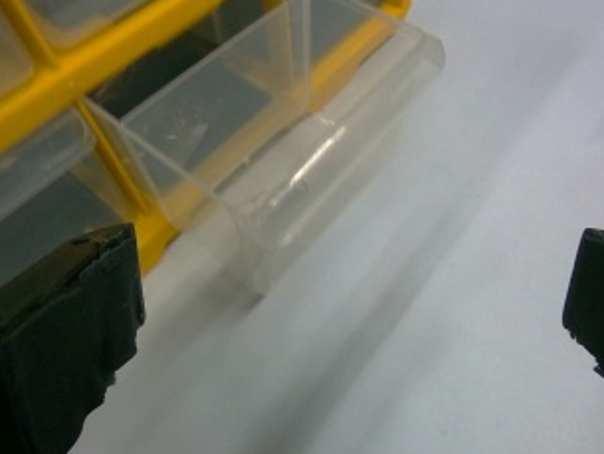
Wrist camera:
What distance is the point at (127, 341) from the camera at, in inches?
3.2 inches from the camera.
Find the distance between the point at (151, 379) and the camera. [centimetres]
About 21.3 centimetres from the camera.
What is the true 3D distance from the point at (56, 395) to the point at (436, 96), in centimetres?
Somewhere around 29.9 centimetres.
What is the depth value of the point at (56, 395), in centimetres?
Roughly 6.3 centimetres.
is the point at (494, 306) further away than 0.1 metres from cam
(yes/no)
Yes
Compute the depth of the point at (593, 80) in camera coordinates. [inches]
The depth is 12.1 inches.
